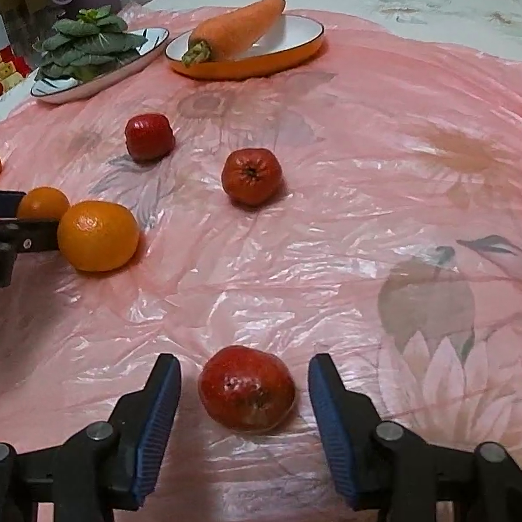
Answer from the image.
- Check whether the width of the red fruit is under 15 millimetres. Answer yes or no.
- no
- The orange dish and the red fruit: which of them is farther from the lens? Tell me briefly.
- The more distant is the orange dish.
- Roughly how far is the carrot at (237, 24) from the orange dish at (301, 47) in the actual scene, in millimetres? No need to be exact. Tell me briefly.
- It comes to 70 millimetres.
